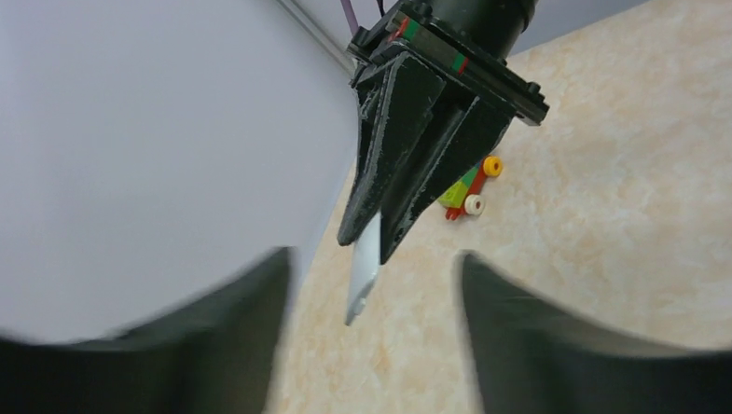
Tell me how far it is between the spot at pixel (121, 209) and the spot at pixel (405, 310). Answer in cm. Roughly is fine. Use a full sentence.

The vector from the spot at pixel (121, 209) to the spot at pixel (405, 310) has a length of 43 cm.

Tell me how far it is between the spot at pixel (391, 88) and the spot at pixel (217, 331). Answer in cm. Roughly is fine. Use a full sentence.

The vector from the spot at pixel (391, 88) to the spot at pixel (217, 331) has a length of 11 cm.

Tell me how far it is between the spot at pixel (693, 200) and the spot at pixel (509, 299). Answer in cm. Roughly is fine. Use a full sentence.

The vector from the spot at pixel (693, 200) to the spot at pixel (509, 299) has a length of 40 cm.

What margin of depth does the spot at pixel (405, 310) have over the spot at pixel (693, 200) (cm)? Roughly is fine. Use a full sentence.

The distance from the camera to the spot at pixel (405, 310) exceeds that to the spot at pixel (693, 200) by 17 cm.

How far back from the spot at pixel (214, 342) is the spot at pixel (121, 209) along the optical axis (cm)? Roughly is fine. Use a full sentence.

Along the optical axis, the spot at pixel (121, 209) is offset behind the spot at pixel (214, 342) by 52 cm.

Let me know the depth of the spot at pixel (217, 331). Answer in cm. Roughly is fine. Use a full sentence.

The scene depth at the spot at pixel (217, 331) is 8 cm.

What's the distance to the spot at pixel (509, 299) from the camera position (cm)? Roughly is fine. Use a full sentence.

Along the camera's viewing axis, the spot at pixel (509, 299) is 10 cm out.

